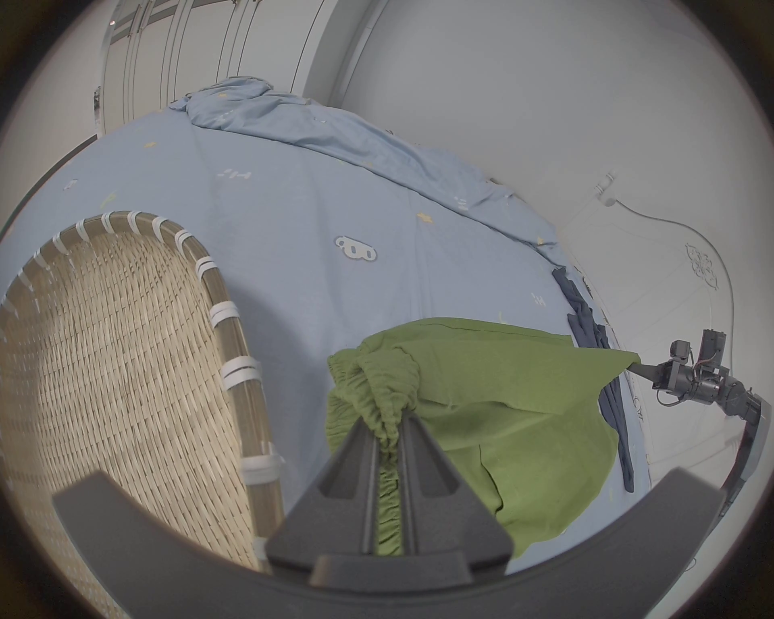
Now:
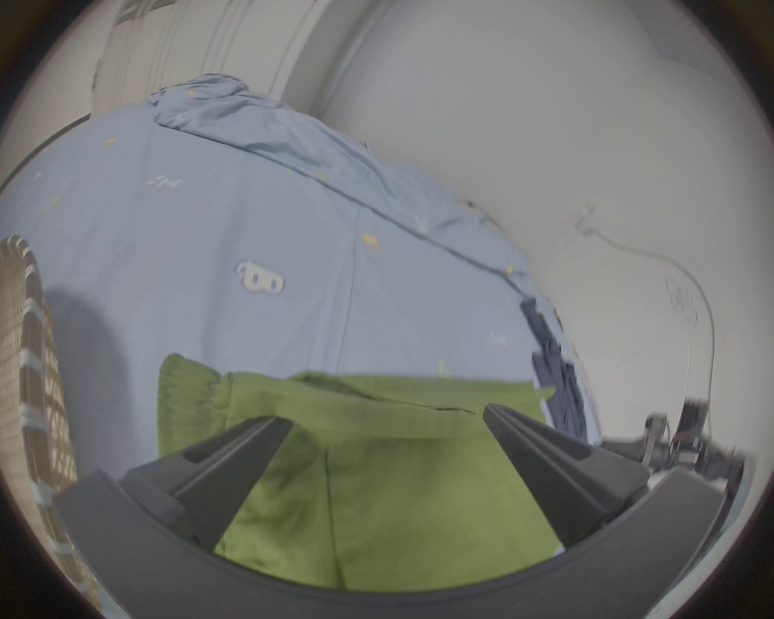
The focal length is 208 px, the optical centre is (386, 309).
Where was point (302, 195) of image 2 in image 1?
[361, 182]
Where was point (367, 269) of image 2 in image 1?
[431, 241]
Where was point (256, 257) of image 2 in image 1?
[348, 233]
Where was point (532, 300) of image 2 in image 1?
[562, 268]
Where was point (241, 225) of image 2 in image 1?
[325, 208]
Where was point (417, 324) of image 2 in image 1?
[477, 285]
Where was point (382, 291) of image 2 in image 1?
[446, 258]
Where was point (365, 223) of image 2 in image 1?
[416, 204]
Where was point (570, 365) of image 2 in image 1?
[601, 327]
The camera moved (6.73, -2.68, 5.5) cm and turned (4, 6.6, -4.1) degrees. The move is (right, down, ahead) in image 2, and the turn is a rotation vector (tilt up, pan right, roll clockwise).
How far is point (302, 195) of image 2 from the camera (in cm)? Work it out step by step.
In image 1: (361, 182)
Lens distortion: too large to triangulate
Depth ≈ 30.4 cm
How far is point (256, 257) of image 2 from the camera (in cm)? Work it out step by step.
In image 1: (348, 233)
Lens distortion: too large to triangulate
Depth ≈ 19.6 cm
